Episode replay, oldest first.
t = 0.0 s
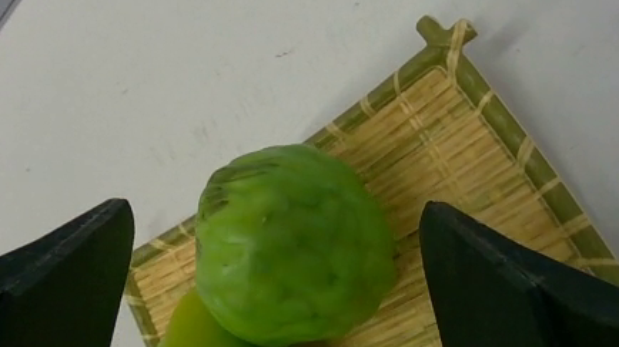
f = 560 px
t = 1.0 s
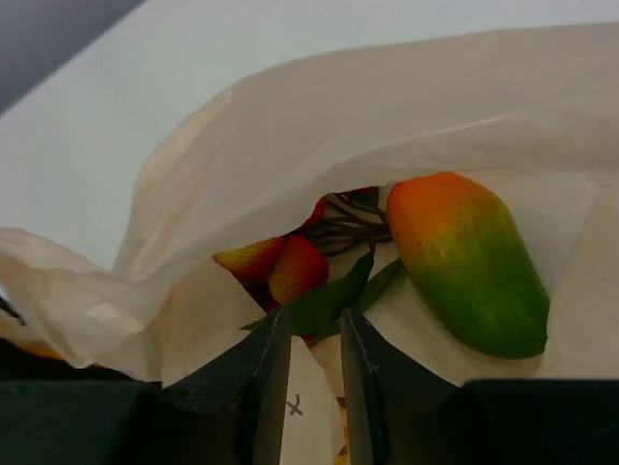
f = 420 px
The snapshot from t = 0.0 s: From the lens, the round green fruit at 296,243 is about 184 millimetres away.
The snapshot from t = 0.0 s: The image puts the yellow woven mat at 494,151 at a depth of 207 millimetres.
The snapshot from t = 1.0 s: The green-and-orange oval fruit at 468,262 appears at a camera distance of 210 millimetres.
